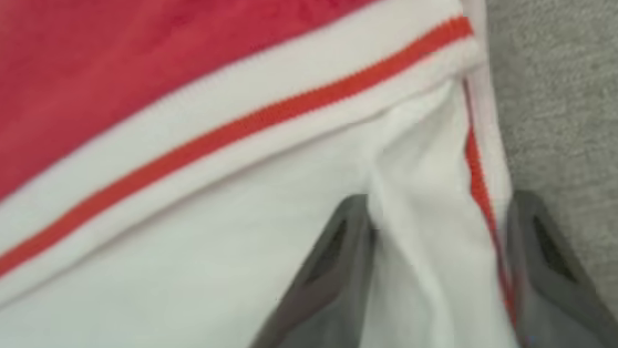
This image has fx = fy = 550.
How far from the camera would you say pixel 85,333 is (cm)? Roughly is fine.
The depth is 13 cm.

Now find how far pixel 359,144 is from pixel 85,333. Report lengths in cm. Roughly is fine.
About 7 cm.

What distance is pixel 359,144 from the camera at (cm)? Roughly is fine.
Maybe 11 cm.

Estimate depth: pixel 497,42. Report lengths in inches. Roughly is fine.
About 4 in from the camera.

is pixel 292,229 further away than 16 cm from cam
no

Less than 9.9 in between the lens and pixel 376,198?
yes

